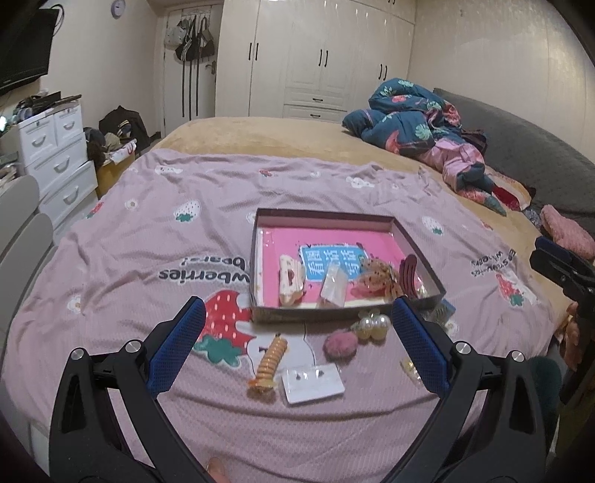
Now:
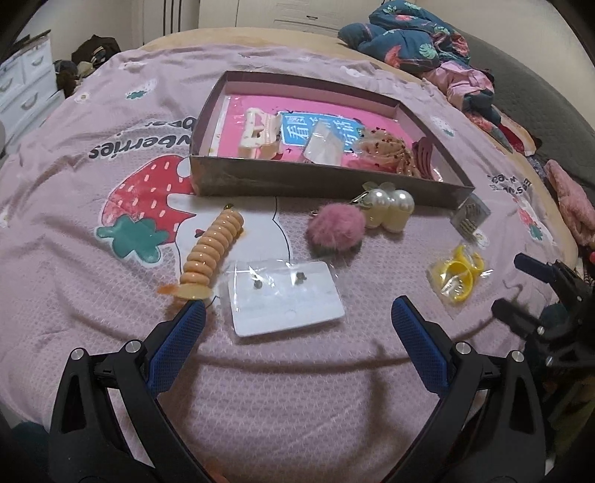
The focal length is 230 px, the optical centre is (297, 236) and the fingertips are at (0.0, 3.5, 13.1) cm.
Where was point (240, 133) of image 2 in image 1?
[276, 274]
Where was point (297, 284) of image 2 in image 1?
[319, 376]
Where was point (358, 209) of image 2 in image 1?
[353, 334]
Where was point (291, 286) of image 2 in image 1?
[316, 378]
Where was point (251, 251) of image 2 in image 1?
[293, 359]
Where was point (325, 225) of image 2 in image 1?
[333, 346]
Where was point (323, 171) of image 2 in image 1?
[333, 311]
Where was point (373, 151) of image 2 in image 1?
[368, 283]
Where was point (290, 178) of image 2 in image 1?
[313, 315]
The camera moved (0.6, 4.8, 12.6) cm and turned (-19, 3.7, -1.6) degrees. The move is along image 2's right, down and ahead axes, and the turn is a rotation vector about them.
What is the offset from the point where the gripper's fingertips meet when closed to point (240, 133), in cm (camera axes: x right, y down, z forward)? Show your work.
Match in image 1: (276, 274)
Lens distortion: too large to triangulate
Depth ~ 22.7 cm
Right of the camera ~ -6.2 cm
Down from the camera ~ -11.2 cm
Offset = (right, down, depth) - fingertips = (-6.2, -11.2, 22.7) - (0.0, 3.5, 13.1) = (-6.2, -14.7, 9.6) cm
Between the fingers? no
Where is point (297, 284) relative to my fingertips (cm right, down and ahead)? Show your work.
Match in image 1: (319, 376)
Lens distortion: too large to triangulate
Depth ~ 13.6 cm
Right of the camera = (x - centre x) * depth / focal length = (297 - 297) * 13.6 / 230 = 0.0 cm
Down from the camera = (y - centre y) * depth / focal length = (284 - 236) * 13.6 / 230 = 2.8 cm
Offset = (right, down, depth) - fingertips = (0.0, 2.8, 13.6) - (0.0, 3.5, 13.1) = (0.0, -0.7, 0.5) cm
Between the fingers? maybe
